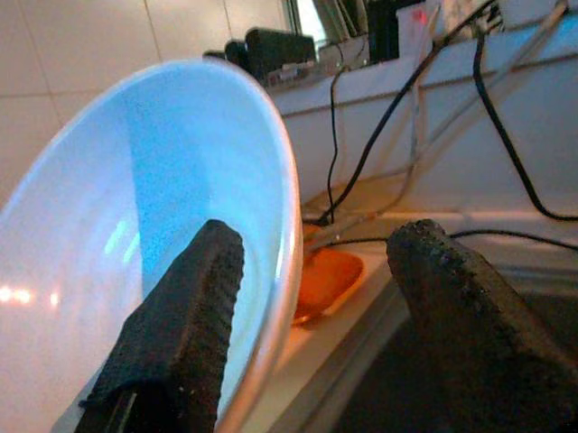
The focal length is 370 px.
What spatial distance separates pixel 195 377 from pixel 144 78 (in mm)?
129

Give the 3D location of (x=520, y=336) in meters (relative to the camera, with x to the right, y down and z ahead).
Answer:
(0.038, 0.020, 0.059)

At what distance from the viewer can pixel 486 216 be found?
423mm

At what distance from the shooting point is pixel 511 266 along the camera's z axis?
0.374 metres

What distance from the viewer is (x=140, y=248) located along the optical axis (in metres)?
0.178

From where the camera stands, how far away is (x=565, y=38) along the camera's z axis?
1.066 ft

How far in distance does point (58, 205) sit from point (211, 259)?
130mm

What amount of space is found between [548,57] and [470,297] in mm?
373

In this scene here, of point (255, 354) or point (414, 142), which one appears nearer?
point (255, 354)

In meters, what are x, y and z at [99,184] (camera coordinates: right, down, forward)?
(-0.090, -0.014, 0.174)

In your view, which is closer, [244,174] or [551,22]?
[244,174]

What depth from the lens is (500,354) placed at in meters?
0.060

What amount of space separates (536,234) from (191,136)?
390 millimetres

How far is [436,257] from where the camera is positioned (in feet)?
0.266

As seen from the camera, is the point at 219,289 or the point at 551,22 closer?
the point at 219,289

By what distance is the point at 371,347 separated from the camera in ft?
1.011

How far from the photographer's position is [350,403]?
26.1cm

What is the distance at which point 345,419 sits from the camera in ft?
0.824

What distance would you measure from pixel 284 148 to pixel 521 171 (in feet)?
1.180

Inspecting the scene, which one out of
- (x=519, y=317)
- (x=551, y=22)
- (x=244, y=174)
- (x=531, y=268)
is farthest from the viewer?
(x=531, y=268)

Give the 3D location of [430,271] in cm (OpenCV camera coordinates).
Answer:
(3.2, 1.3, 8.2)

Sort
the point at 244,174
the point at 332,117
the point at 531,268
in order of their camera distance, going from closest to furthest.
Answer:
the point at 244,174, the point at 531,268, the point at 332,117

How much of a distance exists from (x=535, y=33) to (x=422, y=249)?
13.97 inches
